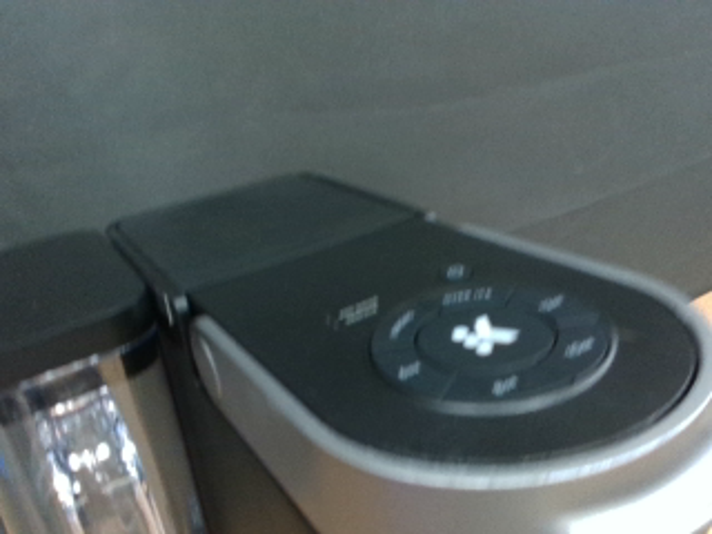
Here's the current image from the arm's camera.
Find the distance between point (x=532, y=203) and the camera. Use cm.
=> 60.6
At what distance from the camera does point (x=234, y=167) appear? Use cm.
=> 48.3
Who's farther from the camera here, point (x=577, y=172) or point (x=56, y=388)?
=> point (x=577, y=172)
the camera and point (x=5, y=185) less than 90 cm apart? (yes/no)
=> Yes
Based on this photo, what's the distance between point (x=56, y=388) and point (x=5, y=185)? Use cm.
=> 22.2
Depth check: which is nearer the camera, point (x=18, y=334) or point (x=650, y=156)?
=> point (x=18, y=334)
